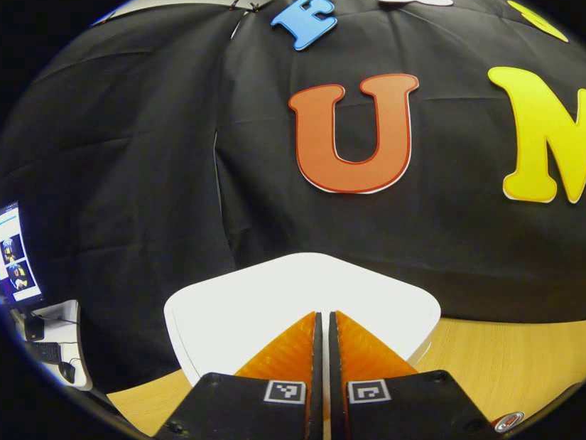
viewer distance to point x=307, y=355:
9.1 cm
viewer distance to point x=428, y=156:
35.3 cm
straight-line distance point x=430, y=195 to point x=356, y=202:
16.1 cm
